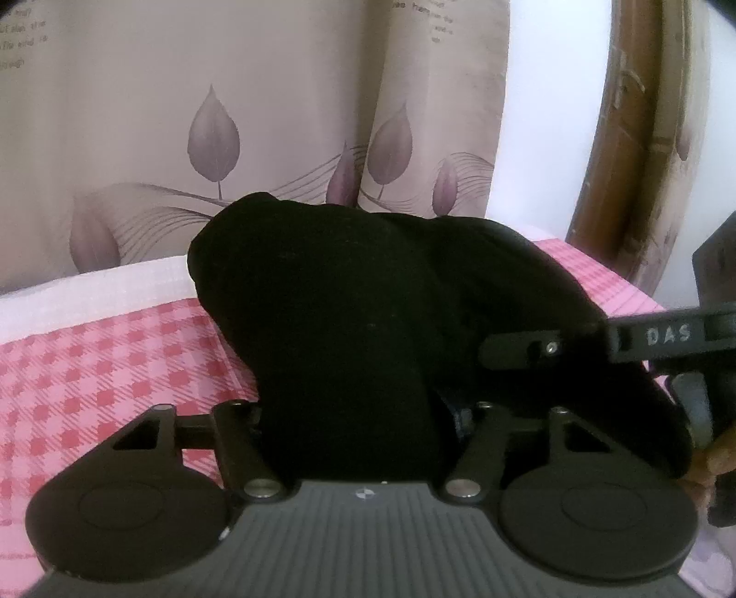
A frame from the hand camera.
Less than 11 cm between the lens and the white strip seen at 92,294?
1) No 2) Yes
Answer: 1) No
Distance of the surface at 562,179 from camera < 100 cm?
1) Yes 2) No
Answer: 1) Yes
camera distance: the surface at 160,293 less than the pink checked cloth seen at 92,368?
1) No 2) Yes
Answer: 1) No
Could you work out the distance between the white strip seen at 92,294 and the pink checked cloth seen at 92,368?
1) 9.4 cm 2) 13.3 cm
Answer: 1) 9.4 cm
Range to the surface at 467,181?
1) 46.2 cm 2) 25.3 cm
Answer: 1) 46.2 cm
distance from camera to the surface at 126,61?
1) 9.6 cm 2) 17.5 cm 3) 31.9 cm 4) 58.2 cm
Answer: 2) 17.5 cm
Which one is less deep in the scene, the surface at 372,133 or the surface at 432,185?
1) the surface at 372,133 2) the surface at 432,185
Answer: 1) the surface at 372,133
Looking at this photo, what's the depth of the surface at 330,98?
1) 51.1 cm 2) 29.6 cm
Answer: 2) 29.6 cm
